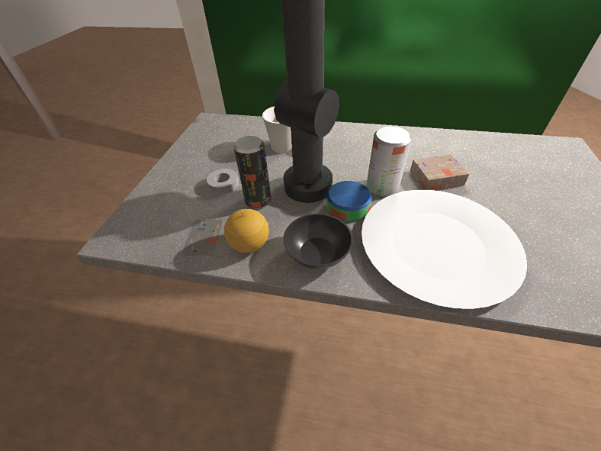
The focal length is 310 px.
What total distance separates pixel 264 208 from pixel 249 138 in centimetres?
13.9

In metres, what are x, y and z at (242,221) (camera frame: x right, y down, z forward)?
(-0.093, -0.007, 0.500)

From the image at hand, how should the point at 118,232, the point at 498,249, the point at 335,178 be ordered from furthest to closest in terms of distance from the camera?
the point at 335,178, the point at 118,232, the point at 498,249

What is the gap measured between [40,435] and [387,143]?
1.50 m

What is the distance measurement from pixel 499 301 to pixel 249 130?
2.205 ft

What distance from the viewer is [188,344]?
1.33 m

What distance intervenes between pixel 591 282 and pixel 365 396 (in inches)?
35.52

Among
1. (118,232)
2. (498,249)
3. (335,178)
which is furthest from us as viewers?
(335,178)

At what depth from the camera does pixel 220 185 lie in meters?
0.64

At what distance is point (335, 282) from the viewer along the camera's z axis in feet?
1.62

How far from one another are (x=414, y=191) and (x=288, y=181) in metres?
0.25

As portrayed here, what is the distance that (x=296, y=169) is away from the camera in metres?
0.60

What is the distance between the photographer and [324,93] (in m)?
0.48

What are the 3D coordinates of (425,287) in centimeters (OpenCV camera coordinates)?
(18.8, 9.2, 47.1)

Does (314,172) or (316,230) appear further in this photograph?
(314,172)

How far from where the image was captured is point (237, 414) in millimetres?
1140

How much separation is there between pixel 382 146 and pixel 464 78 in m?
0.53

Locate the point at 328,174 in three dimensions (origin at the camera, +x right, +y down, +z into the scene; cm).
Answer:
(5.6, -10.3, 63.2)

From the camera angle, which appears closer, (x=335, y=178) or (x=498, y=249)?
(x=498, y=249)

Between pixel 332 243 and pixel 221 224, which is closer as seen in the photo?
pixel 332 243

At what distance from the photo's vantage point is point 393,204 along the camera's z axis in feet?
1.96

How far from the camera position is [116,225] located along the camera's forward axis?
59.9 centimetres

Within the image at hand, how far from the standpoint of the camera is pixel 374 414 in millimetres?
1128
